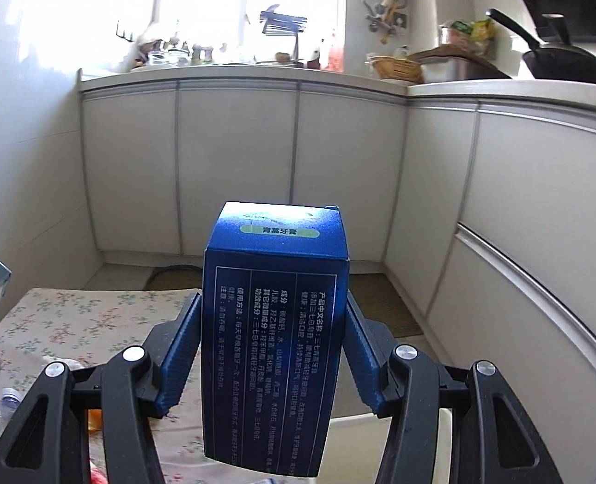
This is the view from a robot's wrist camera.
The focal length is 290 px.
**Which object, the blue box at [276, 338] or point [116, 116], has more distance to the camera?**
Point [116, 116].

**Which object, point [235, 14] or point [129, 157], has more distance to the camera?**
Point [235, 14].

**Which object, point [279, 56] or point [351, 136], has more distance to the camera?**
Point [279, 56].

**Which object, point [375, 71] or point [465, 306], has more distance to the camera?**
Point [375, 71].

**Point [129, 157] to the blue box at [276, 338], how far?**
99.5 centimeters.

**Distance between point [279, 56] and point [465, 306] please**
118.1 centimeters.

**Compute the norm of the vector from point [351, 136] to point [235, 14].**
104.0 centimeters.

